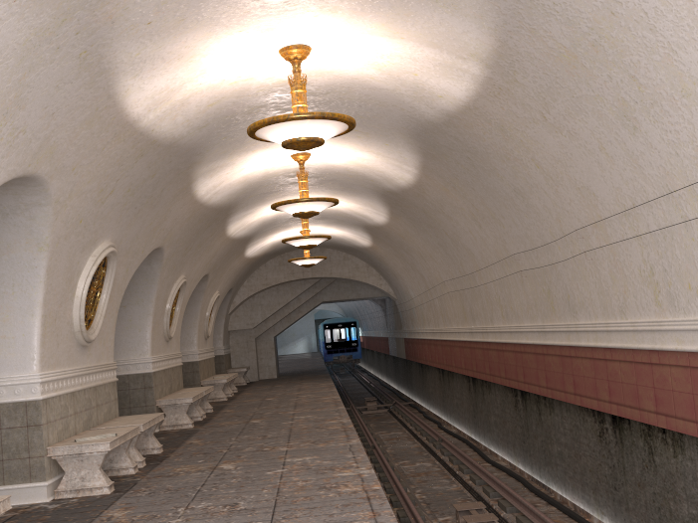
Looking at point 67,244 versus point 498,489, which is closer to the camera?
point 67,244

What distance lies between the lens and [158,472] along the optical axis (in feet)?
31.8

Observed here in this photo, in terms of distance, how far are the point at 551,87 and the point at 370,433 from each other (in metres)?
13.5

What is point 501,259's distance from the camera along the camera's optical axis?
1245cm

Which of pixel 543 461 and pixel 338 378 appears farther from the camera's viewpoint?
pixel 338 378

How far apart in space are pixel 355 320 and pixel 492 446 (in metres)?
34.6

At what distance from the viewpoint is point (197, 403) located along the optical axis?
52.1ft

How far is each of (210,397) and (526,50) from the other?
595 inches

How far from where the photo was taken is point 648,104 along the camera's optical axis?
6153mm

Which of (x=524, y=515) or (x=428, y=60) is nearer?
(x=428, y=60)

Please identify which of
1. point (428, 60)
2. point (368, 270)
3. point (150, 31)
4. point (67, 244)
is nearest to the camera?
point (150, 31)

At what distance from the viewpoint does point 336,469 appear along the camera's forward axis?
879 cm

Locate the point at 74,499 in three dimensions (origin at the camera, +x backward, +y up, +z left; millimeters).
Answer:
(-8401, -2269, 2614)

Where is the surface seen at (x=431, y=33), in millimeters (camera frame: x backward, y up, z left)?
(-7427, 1920, -695)

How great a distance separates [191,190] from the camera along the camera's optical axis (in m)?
12.2

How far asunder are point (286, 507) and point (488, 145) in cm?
454

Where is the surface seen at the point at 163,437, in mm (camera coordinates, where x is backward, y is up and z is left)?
(-13334, -2670, 2796)

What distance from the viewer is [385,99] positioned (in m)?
9.75

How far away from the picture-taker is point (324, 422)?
44.5ft

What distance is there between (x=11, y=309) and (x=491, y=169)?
5389 mm

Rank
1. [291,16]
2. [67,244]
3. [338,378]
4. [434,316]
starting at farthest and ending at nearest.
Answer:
1. [338,378]
2. [434,316]
3. [67,244]
4. [291,16]

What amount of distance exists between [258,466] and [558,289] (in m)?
3.96

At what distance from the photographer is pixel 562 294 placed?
399 inches
